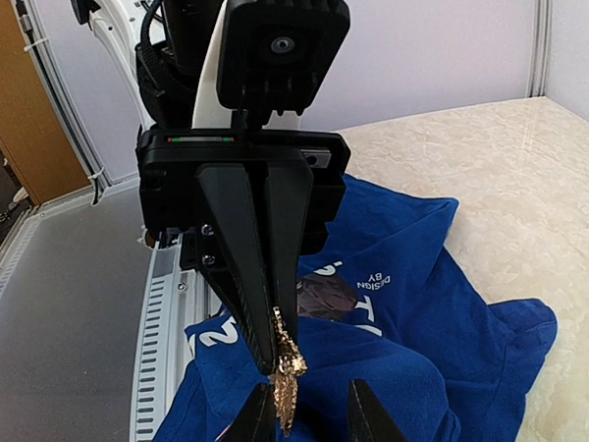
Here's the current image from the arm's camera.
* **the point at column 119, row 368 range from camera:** 0.296 m
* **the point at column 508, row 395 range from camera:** 0.200 m
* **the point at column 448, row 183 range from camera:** 0.426 m
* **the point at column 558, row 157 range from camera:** 0.424 m
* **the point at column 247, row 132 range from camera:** 0.146 m
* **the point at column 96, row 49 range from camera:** 0.452 m
